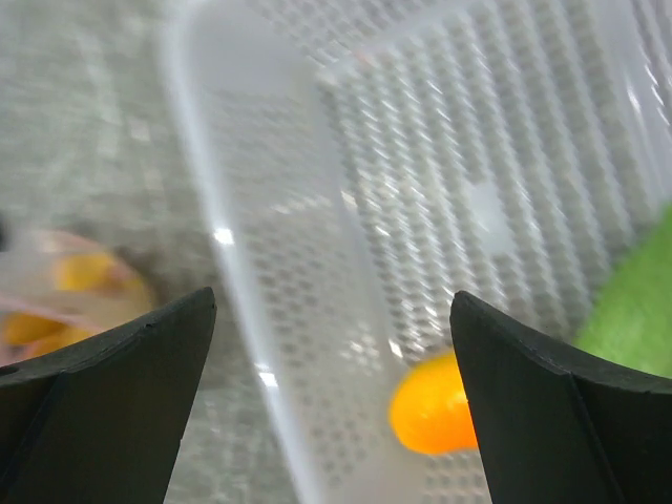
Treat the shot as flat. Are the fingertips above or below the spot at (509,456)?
In the shot, the fingertips are above the spot at (509,456).

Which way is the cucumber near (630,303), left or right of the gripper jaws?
It's right for the cucumber near (630,303).

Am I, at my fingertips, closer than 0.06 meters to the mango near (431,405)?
no

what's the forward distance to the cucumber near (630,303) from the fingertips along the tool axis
3.2 centimeters forward.

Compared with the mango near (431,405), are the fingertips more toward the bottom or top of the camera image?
The fingertips are closer to the top edge than the mango near (431,405).

